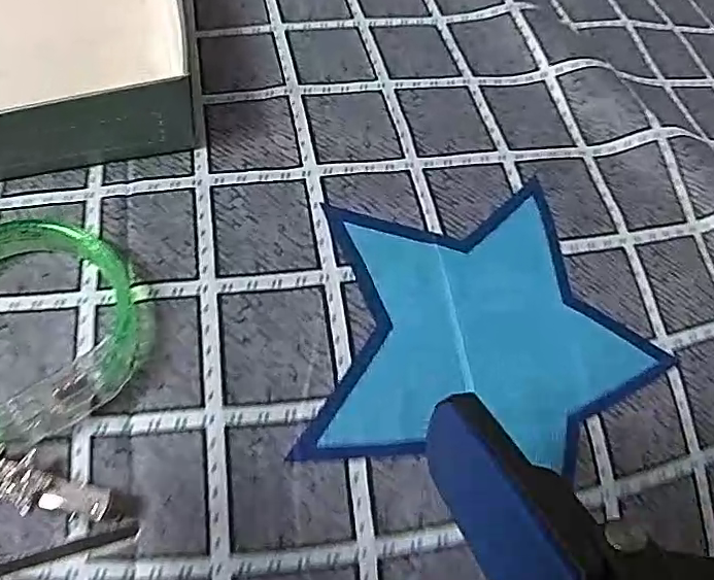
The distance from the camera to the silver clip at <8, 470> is 15.6 cm.
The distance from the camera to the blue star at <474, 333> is 20.2 cm.
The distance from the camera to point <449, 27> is 27.9 cm.
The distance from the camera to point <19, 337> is 17.8 cm.
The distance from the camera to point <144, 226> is 20.4 cm.
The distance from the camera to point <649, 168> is 24.7 cm.
